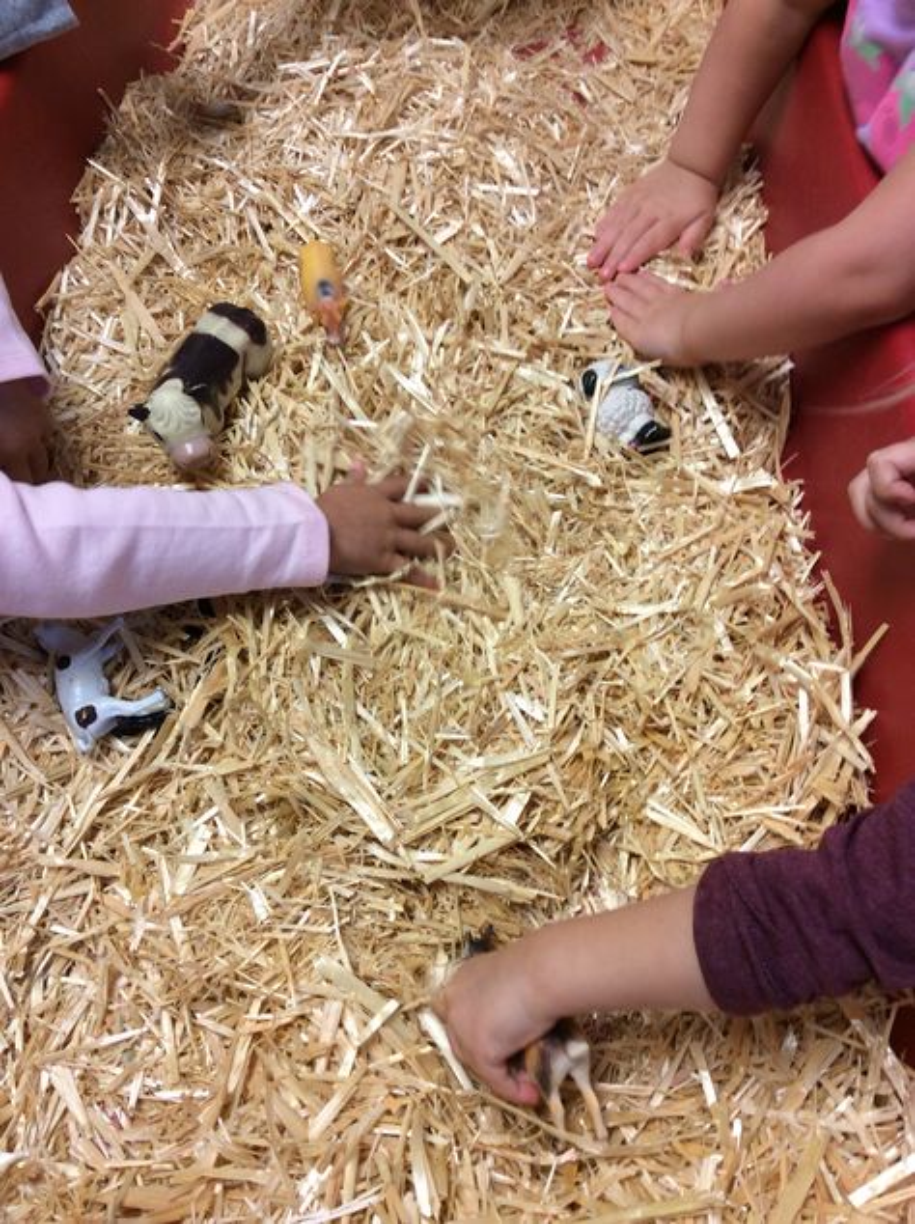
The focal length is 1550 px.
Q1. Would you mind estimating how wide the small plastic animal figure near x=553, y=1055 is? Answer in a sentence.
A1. That'd be about 0.040m.

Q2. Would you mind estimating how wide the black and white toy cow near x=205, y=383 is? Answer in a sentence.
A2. That'd be about 0.044m.

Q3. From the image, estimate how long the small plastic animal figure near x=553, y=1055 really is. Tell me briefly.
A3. Around 0.122m long.

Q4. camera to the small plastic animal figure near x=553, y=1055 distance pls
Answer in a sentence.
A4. The camera is 0.797m from the small plastic animal figure near x=553, y=1055.

